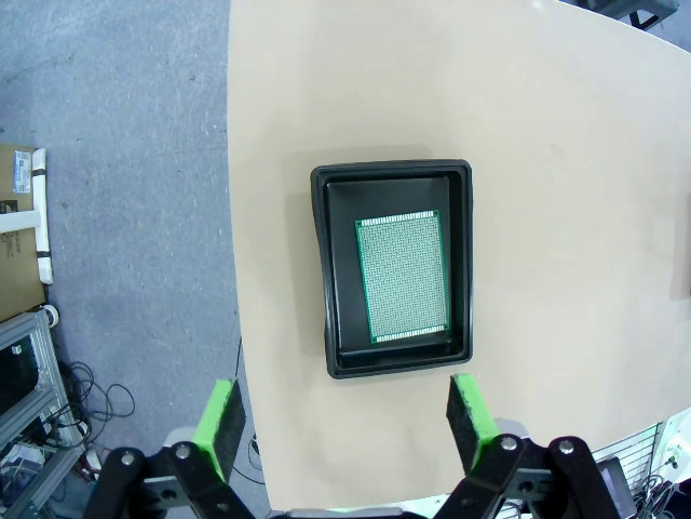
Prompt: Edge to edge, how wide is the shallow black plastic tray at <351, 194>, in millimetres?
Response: 132

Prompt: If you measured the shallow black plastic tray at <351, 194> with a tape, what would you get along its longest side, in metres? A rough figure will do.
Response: 0.19

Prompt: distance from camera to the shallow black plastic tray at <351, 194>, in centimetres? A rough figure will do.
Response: 34

